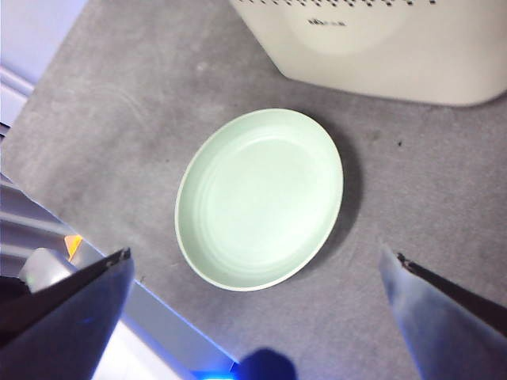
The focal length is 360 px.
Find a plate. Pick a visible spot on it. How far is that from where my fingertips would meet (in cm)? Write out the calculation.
Where the fingertips would meet: at (259, 257), depth ≈ 13.4 cm
Plate: at (261, 199), depth ≈ 38.3 cm
Forward = object depth - fingertip depth = 38.3 - 13.4 = 24.9 cm
Right of the fingertips ≈ 0.2 cm
Down from the fingertips ≈ -1.5 cm
Straight-line distance = √(forward² + right² + down²) = √(24.9² + 0.2² + (-1.5)²) = 24.9 cm
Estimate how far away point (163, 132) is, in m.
0.51
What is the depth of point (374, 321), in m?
0.30
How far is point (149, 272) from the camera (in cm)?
43.9
